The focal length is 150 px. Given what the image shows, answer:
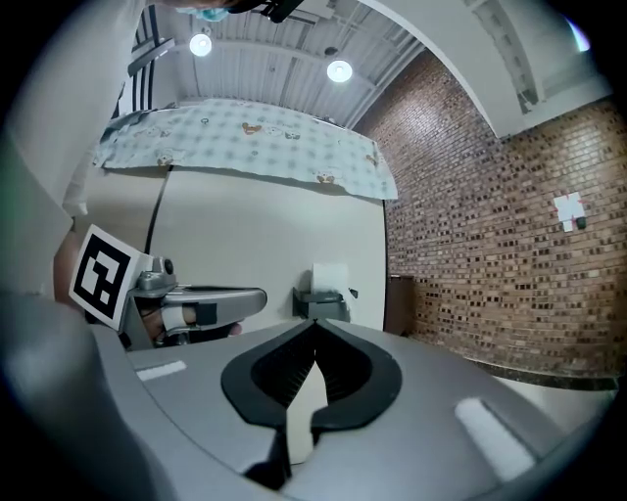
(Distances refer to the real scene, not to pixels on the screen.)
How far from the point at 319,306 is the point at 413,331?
2.142 metres

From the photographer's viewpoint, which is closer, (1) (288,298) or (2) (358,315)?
(1) (288,298)

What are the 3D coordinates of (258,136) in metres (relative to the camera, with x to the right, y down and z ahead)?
(-0.227, -0.442, 0.475)

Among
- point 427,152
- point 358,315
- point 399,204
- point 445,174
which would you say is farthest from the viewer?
point 399,204

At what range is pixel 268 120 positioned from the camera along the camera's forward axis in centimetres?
50.1

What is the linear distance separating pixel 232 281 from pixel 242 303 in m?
0.321

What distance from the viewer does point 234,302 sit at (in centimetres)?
13.5

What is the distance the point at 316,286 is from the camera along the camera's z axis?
40.4 centimetres

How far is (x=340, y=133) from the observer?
2.030 ft

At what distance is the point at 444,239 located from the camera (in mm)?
1418

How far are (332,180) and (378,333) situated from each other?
53.9 cm

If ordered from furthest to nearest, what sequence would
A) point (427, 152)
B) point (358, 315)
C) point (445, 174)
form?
point (427, 152)
point (445, 174)
point (358, 315)

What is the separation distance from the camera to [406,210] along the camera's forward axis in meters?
1.974

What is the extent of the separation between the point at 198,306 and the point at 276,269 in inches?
13.86

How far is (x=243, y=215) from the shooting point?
44.4cm

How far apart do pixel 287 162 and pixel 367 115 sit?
12.347ft

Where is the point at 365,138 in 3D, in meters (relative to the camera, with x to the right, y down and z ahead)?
(0.276, -0.609, 0.677)

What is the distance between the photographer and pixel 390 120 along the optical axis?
6.796ft

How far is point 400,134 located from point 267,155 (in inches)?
106.02

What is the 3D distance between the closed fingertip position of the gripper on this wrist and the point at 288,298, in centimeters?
37.9

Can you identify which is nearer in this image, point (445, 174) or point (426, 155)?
point (445, 174)

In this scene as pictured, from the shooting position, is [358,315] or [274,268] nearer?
[274,268]

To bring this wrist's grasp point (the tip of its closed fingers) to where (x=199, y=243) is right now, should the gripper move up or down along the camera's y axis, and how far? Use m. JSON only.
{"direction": "up", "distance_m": 0.070}

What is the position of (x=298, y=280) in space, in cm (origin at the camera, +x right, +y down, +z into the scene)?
(-5.8, 10.6, 47.8)

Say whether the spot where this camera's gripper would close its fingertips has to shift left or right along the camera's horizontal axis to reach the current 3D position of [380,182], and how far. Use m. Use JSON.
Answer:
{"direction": "right", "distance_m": 0.309}

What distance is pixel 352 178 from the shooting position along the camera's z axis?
0.596 m

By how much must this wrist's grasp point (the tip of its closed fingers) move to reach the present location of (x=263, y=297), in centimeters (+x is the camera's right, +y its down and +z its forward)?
(-5.9, 0.9, 6.6)
